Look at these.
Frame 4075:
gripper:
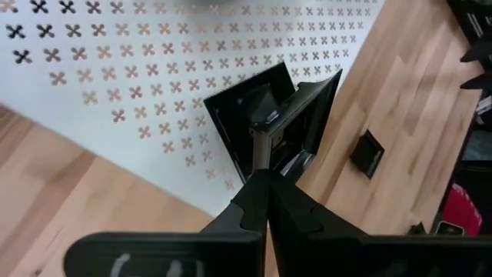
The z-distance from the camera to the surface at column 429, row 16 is 0.513 metres.
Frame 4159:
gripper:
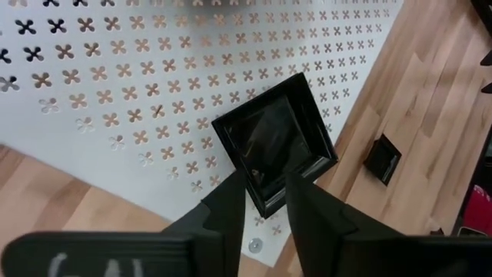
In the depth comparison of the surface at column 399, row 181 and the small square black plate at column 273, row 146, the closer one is the small square black plate at column 273, row 146.
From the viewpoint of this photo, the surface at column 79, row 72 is 0.114 metres away.
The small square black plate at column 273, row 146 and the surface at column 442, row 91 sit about 0.508 metres from each other.
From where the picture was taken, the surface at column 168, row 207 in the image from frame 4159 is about 0.134 metres away.
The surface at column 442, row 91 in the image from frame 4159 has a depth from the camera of 0.486 metres.
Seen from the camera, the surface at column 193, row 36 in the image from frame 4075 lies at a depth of 0.151 metres.
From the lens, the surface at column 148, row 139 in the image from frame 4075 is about 0.142 metres away.
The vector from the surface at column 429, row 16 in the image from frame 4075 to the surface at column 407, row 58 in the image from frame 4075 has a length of 0.119 metres.
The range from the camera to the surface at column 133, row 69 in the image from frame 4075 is 0.136 metres.
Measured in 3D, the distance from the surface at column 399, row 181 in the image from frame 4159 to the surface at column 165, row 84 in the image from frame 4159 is 0.451 metres.
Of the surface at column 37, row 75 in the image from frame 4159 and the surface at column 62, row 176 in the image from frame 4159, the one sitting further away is the surface at column 62, row 176 in the image from frame 4159.
